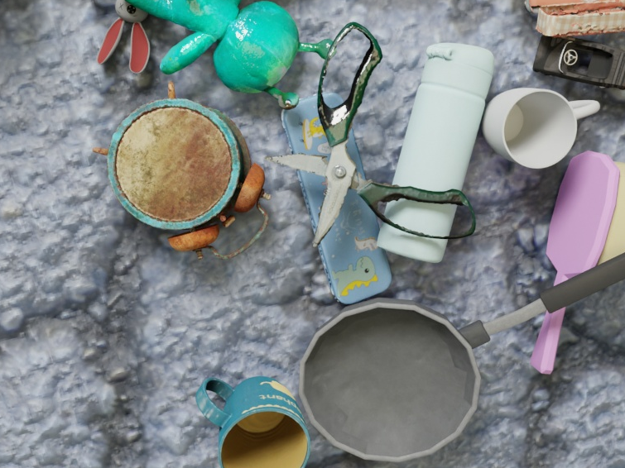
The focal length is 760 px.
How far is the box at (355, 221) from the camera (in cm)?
73.6
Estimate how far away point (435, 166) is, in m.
0.689
